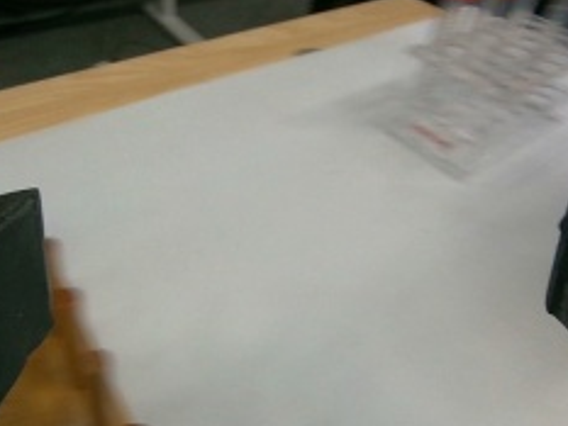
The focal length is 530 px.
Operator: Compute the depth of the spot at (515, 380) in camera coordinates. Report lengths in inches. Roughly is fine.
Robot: 11 in
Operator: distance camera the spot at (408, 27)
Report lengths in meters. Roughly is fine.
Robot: 0.59 m
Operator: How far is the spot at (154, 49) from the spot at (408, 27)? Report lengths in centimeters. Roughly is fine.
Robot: 129 cm
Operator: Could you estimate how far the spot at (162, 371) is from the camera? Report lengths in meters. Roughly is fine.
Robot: 0.25 m
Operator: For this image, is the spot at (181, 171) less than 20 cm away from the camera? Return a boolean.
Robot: false
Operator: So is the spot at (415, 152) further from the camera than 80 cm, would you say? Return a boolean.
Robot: false
